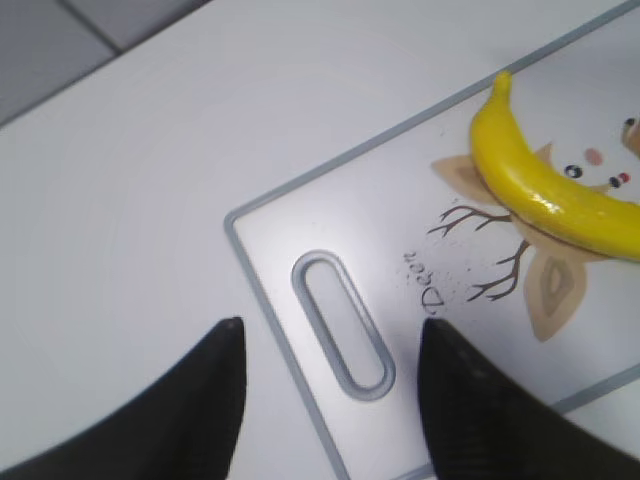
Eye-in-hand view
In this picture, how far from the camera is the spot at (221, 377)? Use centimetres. 9.7
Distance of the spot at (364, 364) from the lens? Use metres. 0.343
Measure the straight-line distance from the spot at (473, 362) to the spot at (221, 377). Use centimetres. 4.9
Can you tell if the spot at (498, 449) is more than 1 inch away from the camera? Yes
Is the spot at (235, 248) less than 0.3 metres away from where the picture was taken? No
